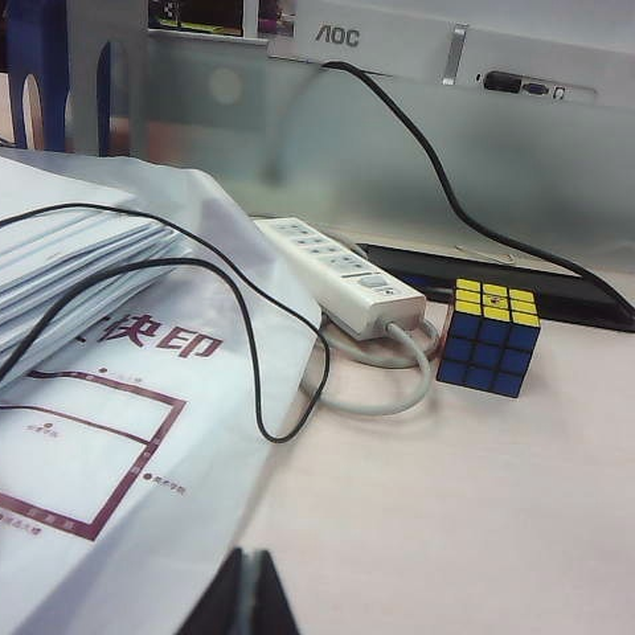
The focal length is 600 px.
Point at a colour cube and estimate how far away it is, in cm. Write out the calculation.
Pixel: (490, 336)
Edge pixels: (478, 388), (501, 286)
Apparent size = sqrt((501 - 478)^2 + (388 - 286)^2) = 105 px
Actual size: about 7.7 cm
Depth = focal length * actual size / apparent size = 600 * 7.7 / 105 = 44.0 cm
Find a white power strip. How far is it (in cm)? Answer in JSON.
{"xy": [364, 298], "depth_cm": 43.5}
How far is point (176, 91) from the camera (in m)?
0.632
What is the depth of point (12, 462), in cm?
27.6
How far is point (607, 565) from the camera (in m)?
0.302
